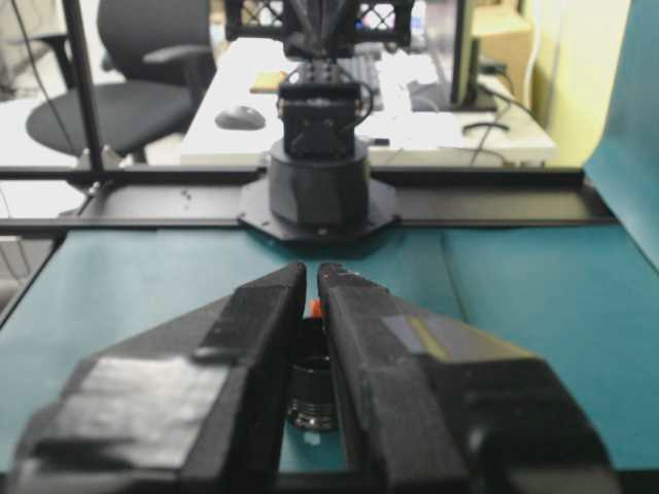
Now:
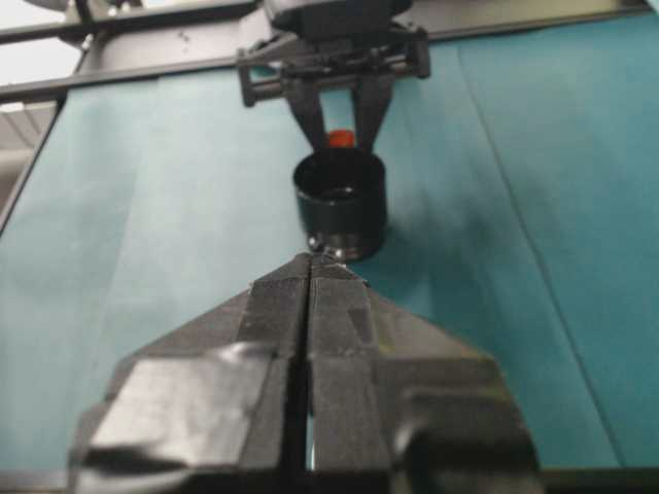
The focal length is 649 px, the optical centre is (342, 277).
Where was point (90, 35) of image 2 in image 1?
[97, 182]
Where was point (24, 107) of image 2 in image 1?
[19, 239]
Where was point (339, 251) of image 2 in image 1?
[312, 420]
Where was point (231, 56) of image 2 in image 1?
[229, 218]
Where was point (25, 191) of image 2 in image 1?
[9, 322]
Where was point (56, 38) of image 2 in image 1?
[63, 181]
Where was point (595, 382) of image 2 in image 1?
out of view
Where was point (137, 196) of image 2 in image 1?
[121, 340]
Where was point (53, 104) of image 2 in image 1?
[50, 242]
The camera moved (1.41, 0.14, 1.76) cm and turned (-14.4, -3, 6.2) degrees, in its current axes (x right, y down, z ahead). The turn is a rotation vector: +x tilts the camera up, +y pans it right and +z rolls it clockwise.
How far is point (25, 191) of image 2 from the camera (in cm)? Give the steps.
Match in image 1: (9, 322)
Lens distortion: small
Corrected for the turn = (9, 322) rotated by (14.4, 3, -6.2) degrees = (47, 192)
Parallax in x = 47 − 25 = 22 px
Pixels from centre = 47 − 342 = -295 px
Depth = (focal length × move right − pixels from centre × move ahead) ÷ parallax = (649 × 1.41 − (-295) × 1.76) ÷ 22 = (915.09 − (-519.2)) ÷ 22 = 1434.29 ÷ 22 = 65.2 cm
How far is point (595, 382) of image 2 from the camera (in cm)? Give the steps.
Match in image 1: out of view, so can't triangulate
Depth ≈ 41.1 cm
